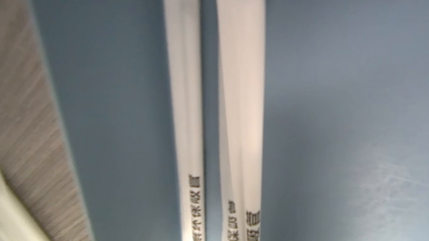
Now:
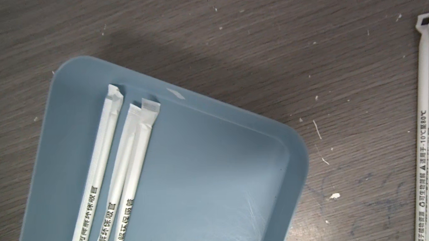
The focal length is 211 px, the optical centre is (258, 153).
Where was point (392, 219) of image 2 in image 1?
out of view
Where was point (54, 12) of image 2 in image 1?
out of view
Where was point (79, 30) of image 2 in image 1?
out of view
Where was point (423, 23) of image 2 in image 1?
out of view
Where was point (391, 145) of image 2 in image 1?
out of view
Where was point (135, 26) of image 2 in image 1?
out of view
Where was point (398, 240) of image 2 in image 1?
out of view
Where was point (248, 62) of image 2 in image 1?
out of view
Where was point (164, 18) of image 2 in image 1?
out of view
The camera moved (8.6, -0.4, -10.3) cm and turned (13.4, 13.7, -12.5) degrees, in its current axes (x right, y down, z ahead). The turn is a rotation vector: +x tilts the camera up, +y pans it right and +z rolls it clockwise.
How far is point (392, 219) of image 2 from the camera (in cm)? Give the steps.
In image 1: out of view, so can't triangulate
Estimated depth: about 18.1 cm
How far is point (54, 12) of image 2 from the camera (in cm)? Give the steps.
In image 1: out of view, so can't triangulate
Estimated depth: about 18.0 cm
